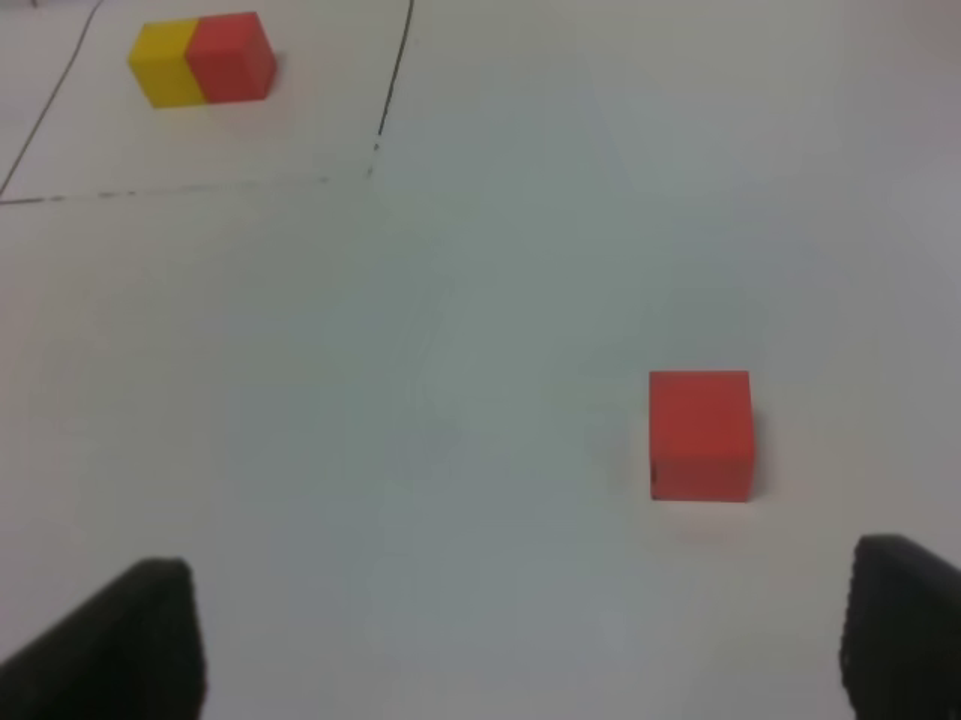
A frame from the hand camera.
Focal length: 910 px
Depth-wise, along the approach, the red cube near (701, 432) lies in front of the fingers by 21.3 centimeters.
Measured sideways from the fingers, the position of the red cube near (701, 432) is 8.8 centimeters to the right.
